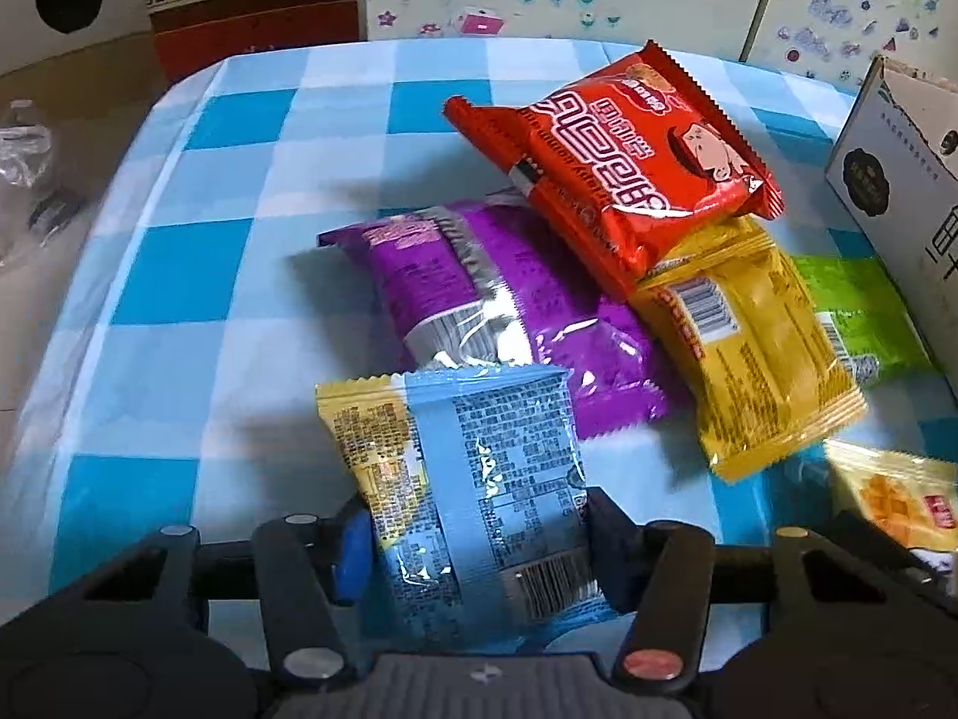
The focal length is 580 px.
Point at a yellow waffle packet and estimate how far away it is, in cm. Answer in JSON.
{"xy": [727, 301], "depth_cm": 17.7}
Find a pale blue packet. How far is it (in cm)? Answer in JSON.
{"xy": [465, 461], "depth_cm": 13.3}
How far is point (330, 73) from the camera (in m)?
0.29
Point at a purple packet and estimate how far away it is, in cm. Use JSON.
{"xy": [478, 283], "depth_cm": 17.1}
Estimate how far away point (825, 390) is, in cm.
16.9
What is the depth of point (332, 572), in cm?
9.7
